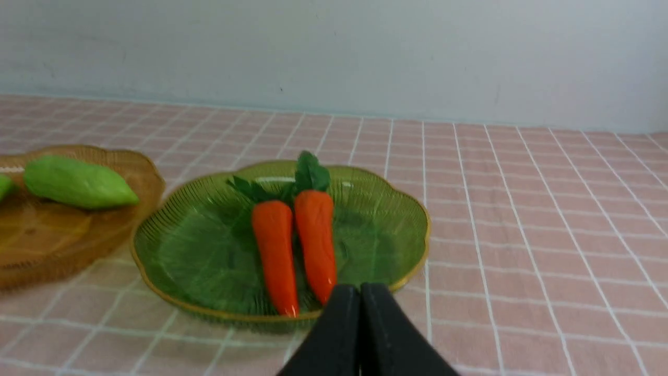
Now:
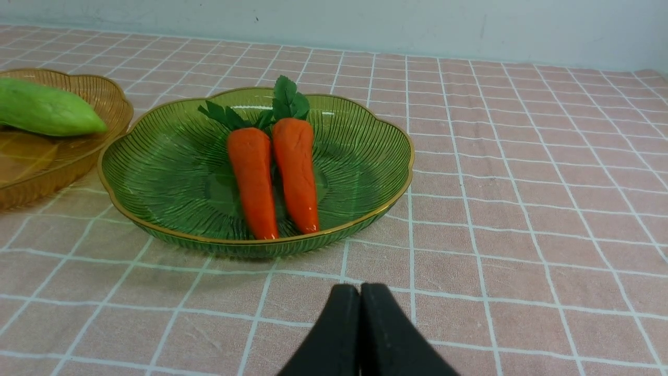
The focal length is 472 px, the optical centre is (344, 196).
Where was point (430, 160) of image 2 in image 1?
[446, 228]
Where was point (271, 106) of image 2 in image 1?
[294, 178]
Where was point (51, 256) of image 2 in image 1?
[83, 327]
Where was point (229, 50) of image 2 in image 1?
[254, 119]
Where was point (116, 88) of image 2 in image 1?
[149, 163]
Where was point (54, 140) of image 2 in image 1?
[88, 211]
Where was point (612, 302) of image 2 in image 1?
[631, 374]
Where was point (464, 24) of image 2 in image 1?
[477, 92]
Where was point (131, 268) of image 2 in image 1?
[158, 339]
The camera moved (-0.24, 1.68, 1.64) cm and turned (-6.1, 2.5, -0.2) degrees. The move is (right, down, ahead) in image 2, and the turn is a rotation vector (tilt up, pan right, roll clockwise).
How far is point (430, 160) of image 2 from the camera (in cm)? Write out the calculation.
In image 1: (446, 228)
Lens distortion: small
Corrected for the turn = (446, 228) rotated by (6.1, -2.5, 0.2) degrees = (424, 178)
Shift in y = 178 − 160 = 18 px
Pixels from centre = 178 − 196 = -18 px
Depth = (focal length × move down − pixels from centre × move ahead) ÷ shift = (472 × 1.68 − (-18) × 1.64) ÷ 18 = (792.96 − (-29.52)) ÷ 18 = 822.48 ÷ 18 = 45.7 cm
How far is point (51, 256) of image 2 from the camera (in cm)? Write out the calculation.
In image 1: (83, 327)
Lens distortion: small
Corrected for the turn = (83, 327) rotated by (6.1, -2.5, 0.2) degrees = (62, 276)
Shift in y = 276 − 256 = 20 px
Pixels from centre = 276 − 196 = 80 px
Depth = (focal length × move down − pixels from centre × move ahead) ÷ shift = (472 × 1.68 − 80 × 1.64) ÷ 20 = (792.96 − 131.2) ÷ 20 = 661.76 ÷ 20 = 33.1 cm
